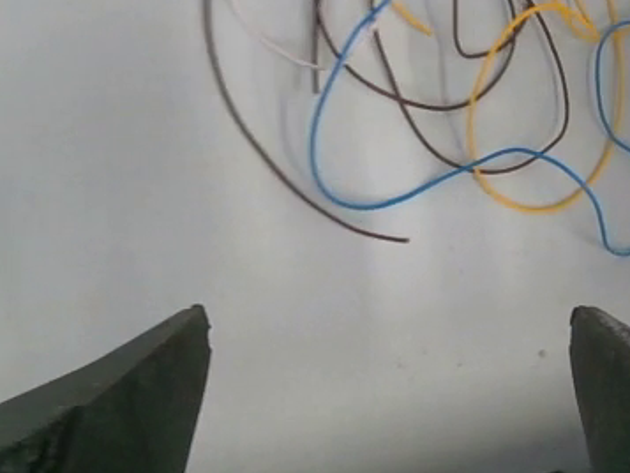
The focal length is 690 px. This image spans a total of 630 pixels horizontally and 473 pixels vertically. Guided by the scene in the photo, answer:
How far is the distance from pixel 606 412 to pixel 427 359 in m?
0.174

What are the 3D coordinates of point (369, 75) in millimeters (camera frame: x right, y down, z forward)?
(23, -66, 284)

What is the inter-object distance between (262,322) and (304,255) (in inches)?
1.23

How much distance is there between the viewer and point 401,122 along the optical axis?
28.7 cm

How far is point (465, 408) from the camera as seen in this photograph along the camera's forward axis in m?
0.297

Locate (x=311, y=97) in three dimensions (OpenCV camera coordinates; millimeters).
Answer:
(-1, -55, 278)

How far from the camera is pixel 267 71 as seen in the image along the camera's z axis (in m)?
0.274

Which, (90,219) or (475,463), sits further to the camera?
(475,463)

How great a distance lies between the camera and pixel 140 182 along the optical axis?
0.264m

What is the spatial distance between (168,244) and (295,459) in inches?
3.92

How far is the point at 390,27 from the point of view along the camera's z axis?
0.937 ft

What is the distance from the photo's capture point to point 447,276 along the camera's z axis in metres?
0.294

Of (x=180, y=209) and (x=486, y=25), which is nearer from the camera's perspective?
(x=180, y=209)

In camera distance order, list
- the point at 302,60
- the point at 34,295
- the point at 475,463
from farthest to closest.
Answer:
the point at 475,463, the point at 302,60, the point at 34,295

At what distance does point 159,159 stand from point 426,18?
0.125 metres

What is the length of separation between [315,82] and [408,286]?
93 mm

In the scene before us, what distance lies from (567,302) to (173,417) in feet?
0.750

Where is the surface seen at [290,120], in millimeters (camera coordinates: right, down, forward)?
(-9, -46, 277)

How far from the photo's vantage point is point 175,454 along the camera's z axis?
13.2cm

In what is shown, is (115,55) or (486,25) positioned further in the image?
(486,25)

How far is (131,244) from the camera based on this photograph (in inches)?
10.38

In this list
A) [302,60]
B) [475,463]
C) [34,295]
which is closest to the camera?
[34,295]

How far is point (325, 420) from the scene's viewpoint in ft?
0.926
